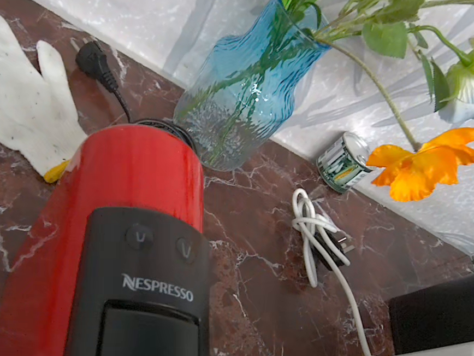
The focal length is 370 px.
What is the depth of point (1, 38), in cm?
41.7
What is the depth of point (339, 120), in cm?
61.7
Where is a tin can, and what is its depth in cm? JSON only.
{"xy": [342, 161], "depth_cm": 60.5}
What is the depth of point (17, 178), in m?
0.360
